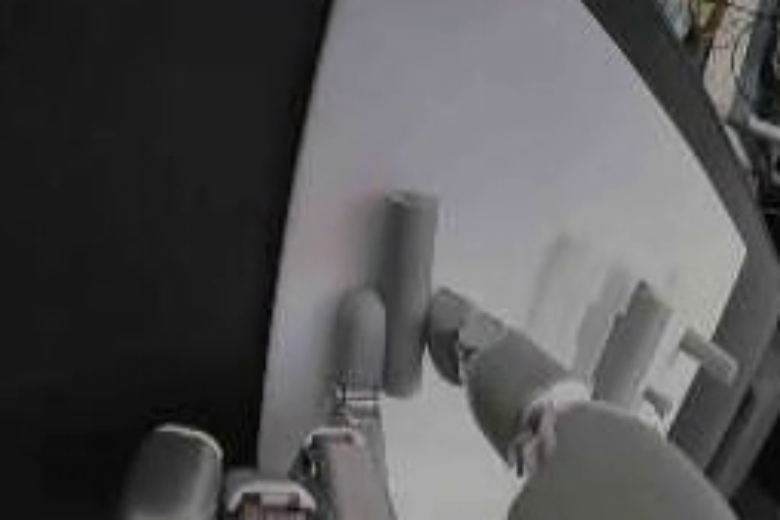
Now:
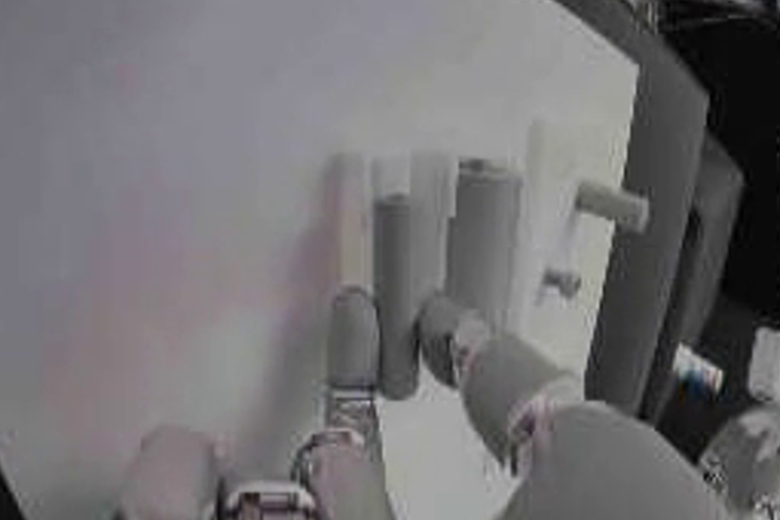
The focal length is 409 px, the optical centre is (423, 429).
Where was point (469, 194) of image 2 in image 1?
[640, 302]
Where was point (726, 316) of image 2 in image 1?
[753, 501]
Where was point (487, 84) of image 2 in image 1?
[658, 224]
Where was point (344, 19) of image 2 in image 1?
[601, 138]
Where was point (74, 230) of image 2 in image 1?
[415, 173]
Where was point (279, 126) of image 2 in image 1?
[548, 190]
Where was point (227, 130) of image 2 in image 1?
[522, 173]
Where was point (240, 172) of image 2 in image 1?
[518, 207]
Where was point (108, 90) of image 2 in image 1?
[472, 93]
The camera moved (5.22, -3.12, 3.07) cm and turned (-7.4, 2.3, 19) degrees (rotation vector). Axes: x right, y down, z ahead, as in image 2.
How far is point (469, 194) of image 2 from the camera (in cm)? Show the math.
Match in image 1: (640, 302)
Lens distortion: too large to triangulate
Depth ≈ 13.0 cm
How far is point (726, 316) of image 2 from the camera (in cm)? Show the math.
Match in image 1: (753, 501)
Lens distortion: too large to triangulate
Depth ≈ 241.0 cm
